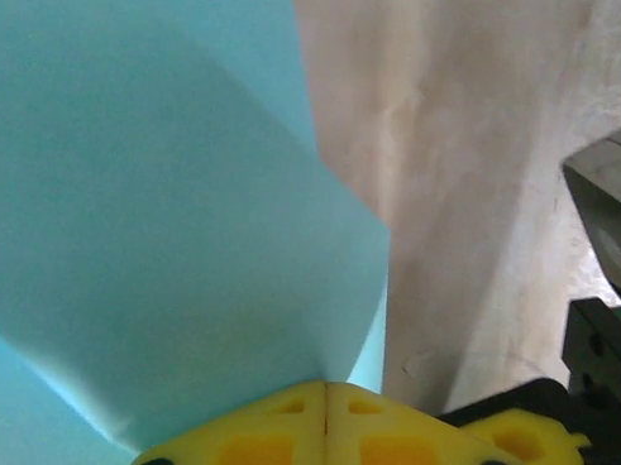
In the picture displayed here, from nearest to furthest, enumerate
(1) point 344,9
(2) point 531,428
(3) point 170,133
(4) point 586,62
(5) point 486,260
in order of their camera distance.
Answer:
(3) point 170,133 → (1) point 344,9 → (2) point 531,428 → (5) point 486,260 → (4) point 586,62

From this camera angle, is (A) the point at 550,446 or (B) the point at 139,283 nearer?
(B) the point at 139,283

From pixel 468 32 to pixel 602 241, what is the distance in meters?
0.064

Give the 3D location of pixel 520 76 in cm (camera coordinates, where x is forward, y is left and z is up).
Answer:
(16.1, -6.9, 5.1)

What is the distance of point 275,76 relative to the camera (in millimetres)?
76

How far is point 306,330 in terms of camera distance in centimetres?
8.6

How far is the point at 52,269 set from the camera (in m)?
0.057

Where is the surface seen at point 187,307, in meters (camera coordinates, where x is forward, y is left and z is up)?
(0.070, 0.017, -0.011)

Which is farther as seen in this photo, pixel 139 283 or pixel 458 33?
pixel 458 33

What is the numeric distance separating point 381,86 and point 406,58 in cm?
1.2

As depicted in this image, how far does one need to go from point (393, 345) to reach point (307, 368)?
4.4cm

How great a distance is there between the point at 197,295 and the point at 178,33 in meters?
0.035

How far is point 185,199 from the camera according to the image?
66 millimetres

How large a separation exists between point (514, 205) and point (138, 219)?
145 millimetres

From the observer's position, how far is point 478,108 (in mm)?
142

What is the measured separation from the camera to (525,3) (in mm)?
154

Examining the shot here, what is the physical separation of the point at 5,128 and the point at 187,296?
3.0 cm

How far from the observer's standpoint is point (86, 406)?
64 millimetres

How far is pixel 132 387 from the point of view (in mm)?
67

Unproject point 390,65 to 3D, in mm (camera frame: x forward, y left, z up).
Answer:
(107, -17, 36)

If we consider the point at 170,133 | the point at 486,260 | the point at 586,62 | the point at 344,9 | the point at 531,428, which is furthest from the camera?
the point at 586,62

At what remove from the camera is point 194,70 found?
65 mm

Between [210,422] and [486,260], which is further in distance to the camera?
[486,260]
